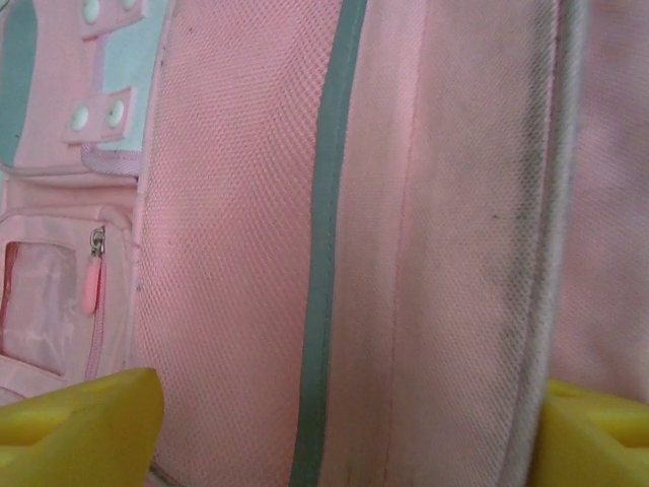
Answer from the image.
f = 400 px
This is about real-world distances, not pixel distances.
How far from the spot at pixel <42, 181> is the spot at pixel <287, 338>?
It's about 19.6 cm.

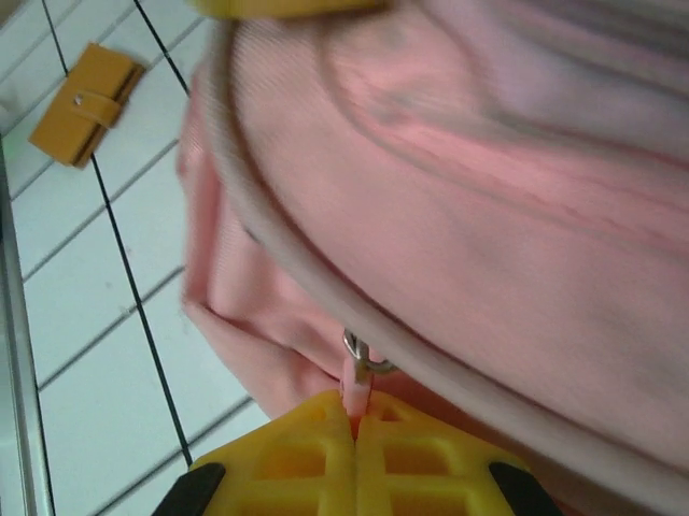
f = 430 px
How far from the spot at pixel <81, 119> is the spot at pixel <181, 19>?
It's about 12.1 cm.

